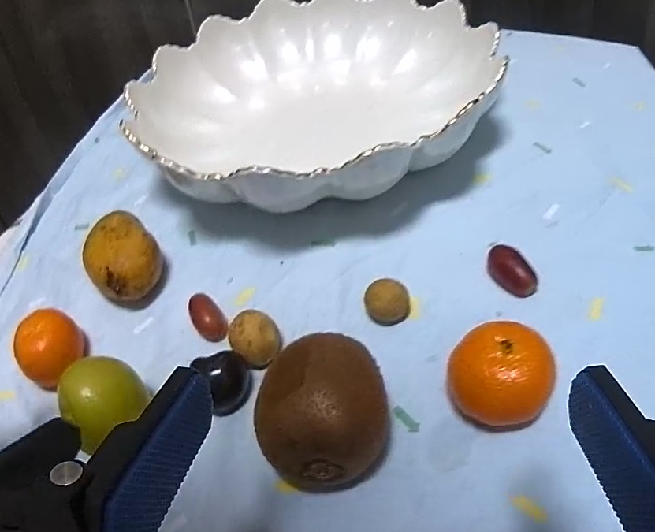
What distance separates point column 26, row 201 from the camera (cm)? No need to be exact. 64
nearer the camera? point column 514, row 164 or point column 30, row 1 point column 514, row 164
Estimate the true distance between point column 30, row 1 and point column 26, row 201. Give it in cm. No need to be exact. 30
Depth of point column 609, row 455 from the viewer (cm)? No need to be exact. 8
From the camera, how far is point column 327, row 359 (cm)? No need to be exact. 18
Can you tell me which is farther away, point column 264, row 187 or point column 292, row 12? point column 292, row 12
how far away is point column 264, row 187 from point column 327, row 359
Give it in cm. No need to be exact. 10
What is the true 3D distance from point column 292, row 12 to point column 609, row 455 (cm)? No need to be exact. 44
